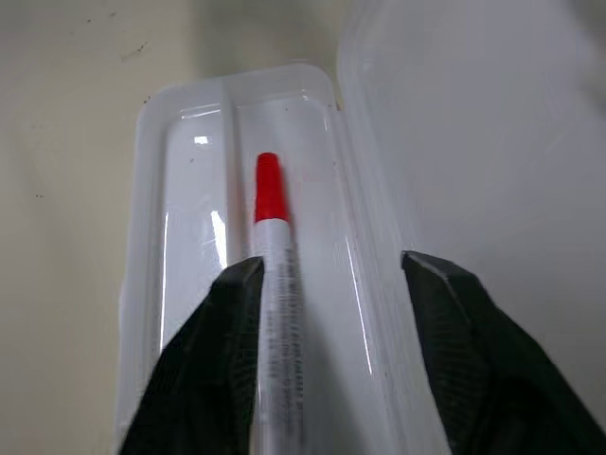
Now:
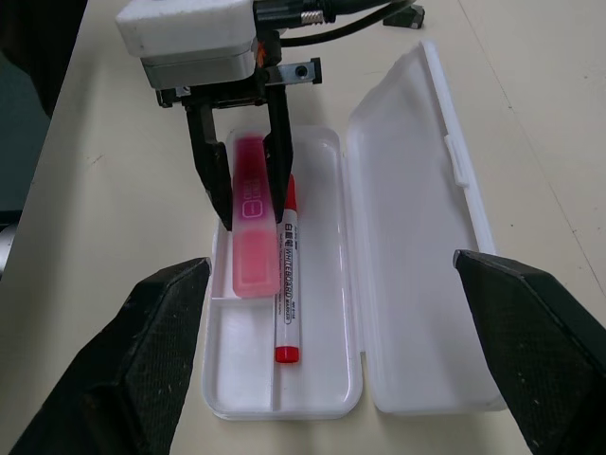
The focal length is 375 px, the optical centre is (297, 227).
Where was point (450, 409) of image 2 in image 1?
out of view
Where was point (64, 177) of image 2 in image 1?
out of view
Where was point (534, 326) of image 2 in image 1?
on the gripper
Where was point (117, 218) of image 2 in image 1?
out of view
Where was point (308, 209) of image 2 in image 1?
[289, 211]
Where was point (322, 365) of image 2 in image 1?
out of view
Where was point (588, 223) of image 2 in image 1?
out of view
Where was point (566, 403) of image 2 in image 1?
on the gripper
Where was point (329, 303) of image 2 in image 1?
[347, 385]
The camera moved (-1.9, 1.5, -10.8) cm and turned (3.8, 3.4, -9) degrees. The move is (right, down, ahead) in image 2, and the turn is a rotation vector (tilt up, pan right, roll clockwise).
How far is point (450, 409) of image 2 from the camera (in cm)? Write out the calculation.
Same point in image 1: out of view, so can't triangulate
Estimated depth ≈ 15.1 cm
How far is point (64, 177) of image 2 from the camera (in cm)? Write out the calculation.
Same point in image 1: out of view, so can't triangulate
Estimated depth ≈ 26.9 cm
